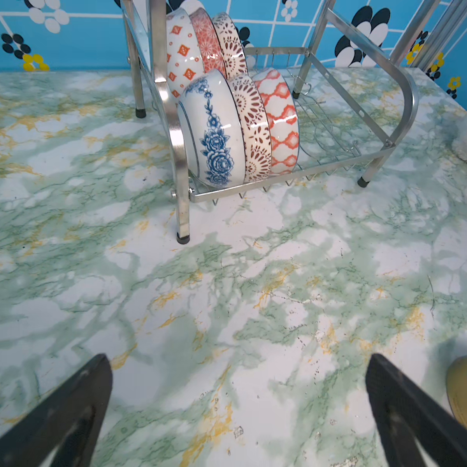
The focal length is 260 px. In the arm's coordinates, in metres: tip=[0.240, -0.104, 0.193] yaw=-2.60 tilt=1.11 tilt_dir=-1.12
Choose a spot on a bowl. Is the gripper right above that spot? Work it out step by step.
Bowl: pixel (207, 109)
Where the gripper would land: (197, 402)
Offset right in the picture ≈ -0.019 m, ignoring height (the point only appears right of the landing spot because of the viewpoint)
Offset up in the picture ≈ 0.199 m
Picture right, in the arm's axes = (cos(yaw), sin(yaw)) = (cos(-2.60), sin(-2.60)) = (-0.857, -0.516)
Picture up, in the arm's axes = (-sin(yaw), cos(yaw)) = (0.516, -0.857)
Move = offset right × picture right + offset up × picture up = -0.019 × (-0.857, -0.516) + 0.199 × (0.516, -0.857) = (0.119, -0.161) m
Target = tip + move = (0.240, -0.104) + (0.119, -0.161) = (0.359, -0.265) m
Distance to move = √(0.119² + (-0.161)²) = 0.200 m
Lined up (within 0.02 m)? 0.200 ≥ 0.02, so no
